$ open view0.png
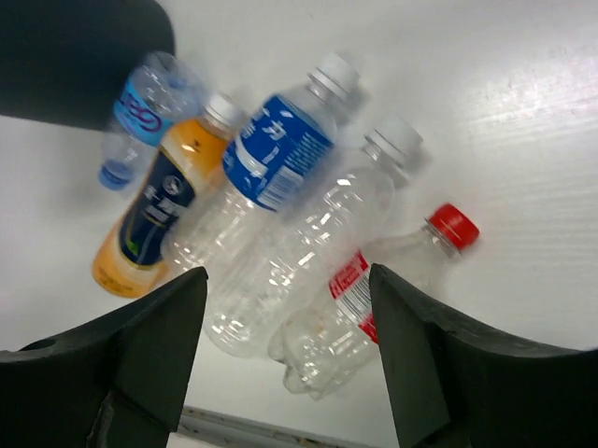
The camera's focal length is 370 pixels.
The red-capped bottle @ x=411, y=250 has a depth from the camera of 10.2 inches.
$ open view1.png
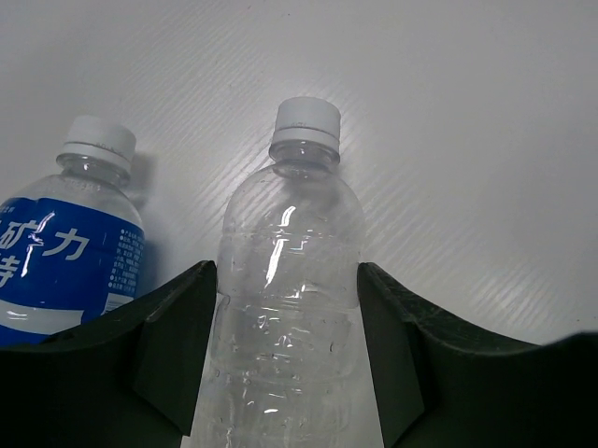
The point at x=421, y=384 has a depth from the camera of 3.0 inches.
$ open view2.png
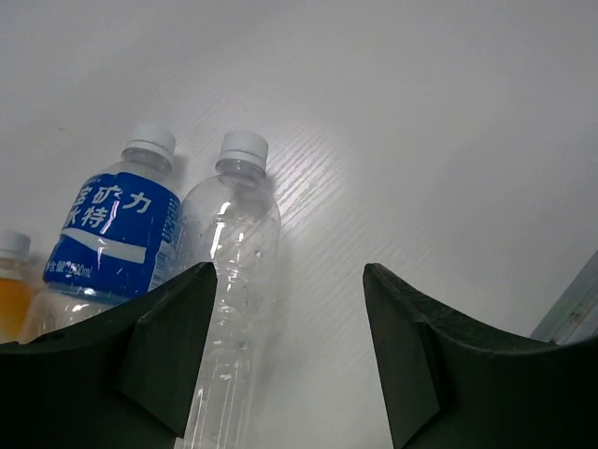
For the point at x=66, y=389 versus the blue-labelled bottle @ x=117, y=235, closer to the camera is the point at x=66, y=389.
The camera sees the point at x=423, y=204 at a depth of 10.2 inches.
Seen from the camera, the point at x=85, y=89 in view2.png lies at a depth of 11.4 inches.
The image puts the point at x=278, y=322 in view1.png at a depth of 6.6 inches.
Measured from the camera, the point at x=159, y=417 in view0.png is 3.9 inches away.
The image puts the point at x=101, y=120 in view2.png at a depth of 11.1 inches.
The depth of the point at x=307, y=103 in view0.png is 10.1 inches.
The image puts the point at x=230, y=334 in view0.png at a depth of 11.9 inches.
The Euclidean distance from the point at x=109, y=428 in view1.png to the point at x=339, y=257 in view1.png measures 4.9 inches.
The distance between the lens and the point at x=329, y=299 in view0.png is 9.5 inches.
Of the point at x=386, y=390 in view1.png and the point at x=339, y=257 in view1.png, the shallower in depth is the point at x=386, y=390 in view1.png.
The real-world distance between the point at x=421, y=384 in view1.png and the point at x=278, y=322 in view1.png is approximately 3.9 inches.
